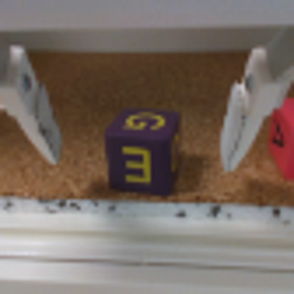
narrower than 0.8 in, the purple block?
No.
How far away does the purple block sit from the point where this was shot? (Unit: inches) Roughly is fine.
Roughly 7 in.
